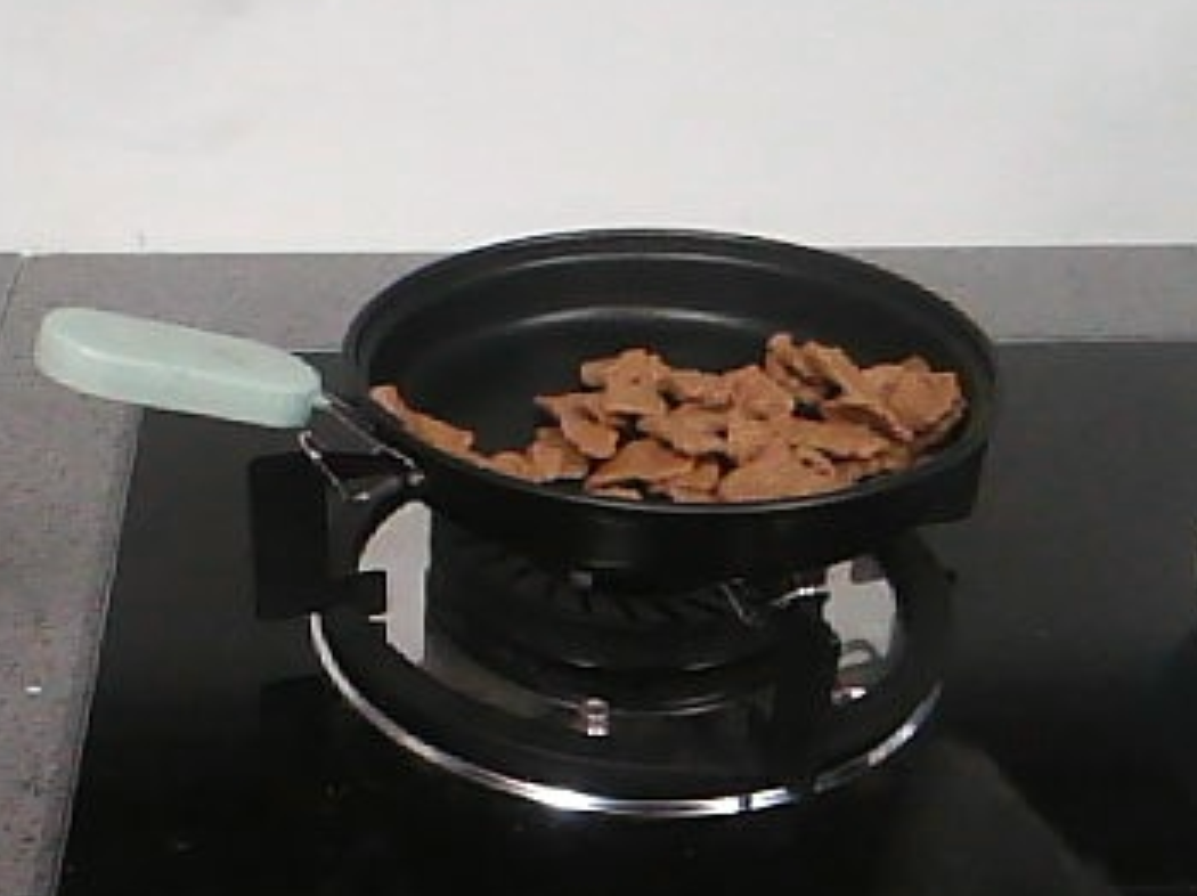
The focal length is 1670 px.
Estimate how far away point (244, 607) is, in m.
0.484
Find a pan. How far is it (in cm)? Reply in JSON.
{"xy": [490, 330], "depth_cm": 48.4}
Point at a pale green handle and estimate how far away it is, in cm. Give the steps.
Location: (117, 357)
Opposite edges: (35, 341), (324, 396)
Size in pixels = sqrt((324 - 35)**2 + (396 - 341)**2) = 294 px
Real size ~ 6.6 cm
Distance from the camera = focal length * real size / size in pixels = 1670 * 6.6 / 294 = 37.5 cm
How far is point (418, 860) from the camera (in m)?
0.396
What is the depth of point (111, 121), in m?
0.676
